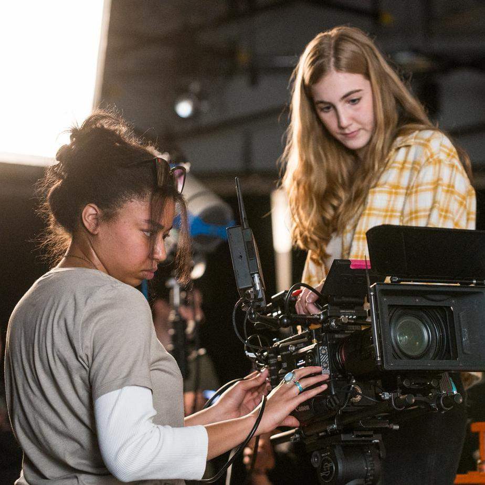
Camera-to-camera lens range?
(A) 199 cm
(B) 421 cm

A

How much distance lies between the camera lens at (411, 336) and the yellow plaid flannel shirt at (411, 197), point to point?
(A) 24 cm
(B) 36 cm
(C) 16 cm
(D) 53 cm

D

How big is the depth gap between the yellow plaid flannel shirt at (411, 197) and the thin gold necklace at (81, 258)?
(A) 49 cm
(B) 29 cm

A

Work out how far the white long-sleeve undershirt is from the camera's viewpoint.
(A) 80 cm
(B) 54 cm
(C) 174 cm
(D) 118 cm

C

